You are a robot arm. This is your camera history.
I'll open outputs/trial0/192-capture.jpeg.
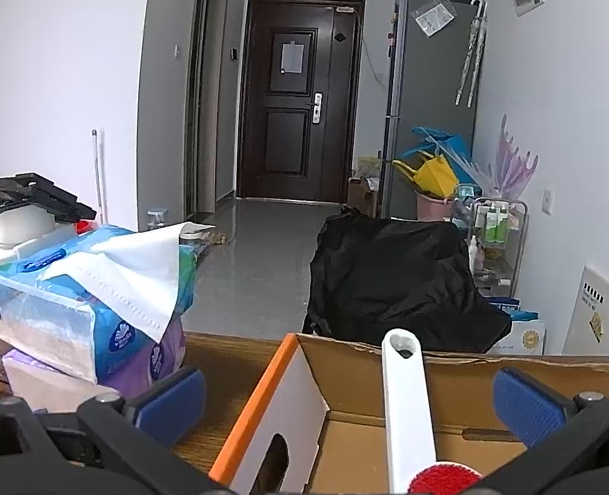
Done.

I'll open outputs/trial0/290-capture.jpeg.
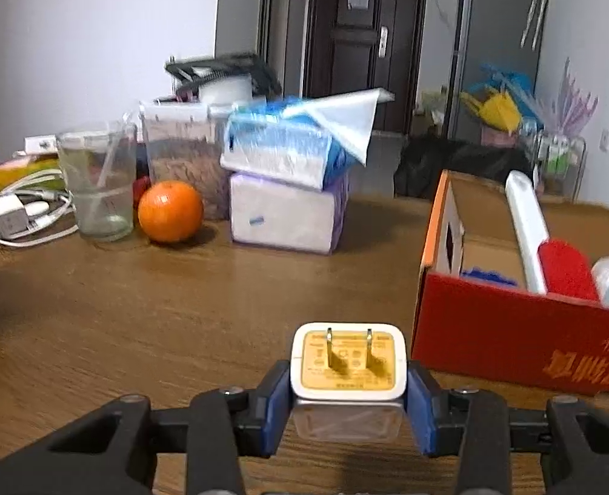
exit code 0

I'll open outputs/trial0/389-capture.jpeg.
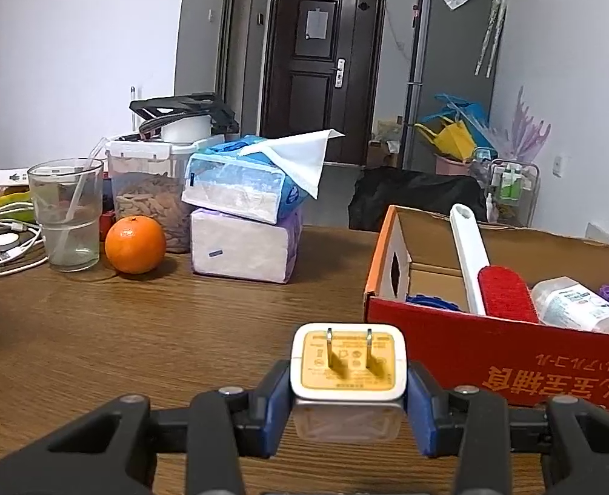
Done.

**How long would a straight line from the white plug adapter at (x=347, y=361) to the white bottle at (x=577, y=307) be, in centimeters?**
31 centimeters

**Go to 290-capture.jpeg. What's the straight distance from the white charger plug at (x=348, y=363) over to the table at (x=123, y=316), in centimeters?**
25 centimeters

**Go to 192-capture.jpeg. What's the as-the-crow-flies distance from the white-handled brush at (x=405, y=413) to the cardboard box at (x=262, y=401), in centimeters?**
8 centimeters

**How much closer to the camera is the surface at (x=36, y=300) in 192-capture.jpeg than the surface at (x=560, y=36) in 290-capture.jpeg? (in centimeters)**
187 centimeters

